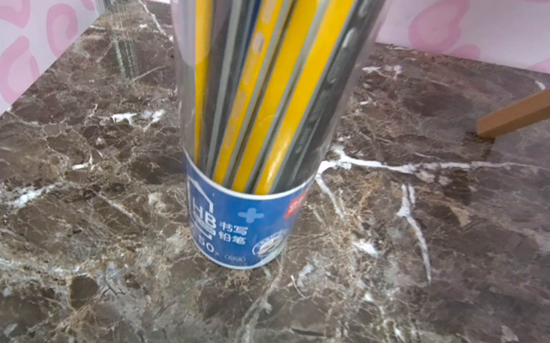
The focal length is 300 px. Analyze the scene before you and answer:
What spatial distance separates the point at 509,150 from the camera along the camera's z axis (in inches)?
11.37

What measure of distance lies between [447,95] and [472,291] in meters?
0.19

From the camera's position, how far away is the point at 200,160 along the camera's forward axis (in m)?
0.12

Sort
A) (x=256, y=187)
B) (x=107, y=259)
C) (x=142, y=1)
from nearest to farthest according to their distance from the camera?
(x=256, y=187) < (x=107, y=259) < (x=142, y=1)

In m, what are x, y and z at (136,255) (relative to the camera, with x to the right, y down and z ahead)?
(-0.084, 0.048, 0.167)

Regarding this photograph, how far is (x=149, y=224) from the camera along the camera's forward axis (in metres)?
0.18

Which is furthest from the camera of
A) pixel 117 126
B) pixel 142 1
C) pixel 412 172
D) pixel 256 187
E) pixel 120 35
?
pixel 142 1

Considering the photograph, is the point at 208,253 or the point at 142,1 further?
the point at 142,1

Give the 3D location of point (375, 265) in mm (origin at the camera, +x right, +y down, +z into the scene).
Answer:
(60, 56, 195)

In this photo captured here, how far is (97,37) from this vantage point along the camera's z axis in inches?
11.75

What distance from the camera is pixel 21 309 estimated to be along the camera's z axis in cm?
13.5

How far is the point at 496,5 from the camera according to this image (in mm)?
361

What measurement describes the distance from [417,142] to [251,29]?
23.0 centimetres

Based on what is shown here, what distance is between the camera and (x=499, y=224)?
0.23m

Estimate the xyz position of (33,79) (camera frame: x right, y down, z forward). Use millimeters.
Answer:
(-260, -93, 288)

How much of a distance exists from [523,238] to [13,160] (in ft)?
1.19

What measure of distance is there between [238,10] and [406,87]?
0.28m

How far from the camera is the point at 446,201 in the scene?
0.24m

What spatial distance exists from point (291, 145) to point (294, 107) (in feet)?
0.05

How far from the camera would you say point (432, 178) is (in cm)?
25.1

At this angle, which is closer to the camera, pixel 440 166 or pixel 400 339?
pixel 400 339

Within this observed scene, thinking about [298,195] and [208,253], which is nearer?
[298,195]

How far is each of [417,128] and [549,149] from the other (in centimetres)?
11.0
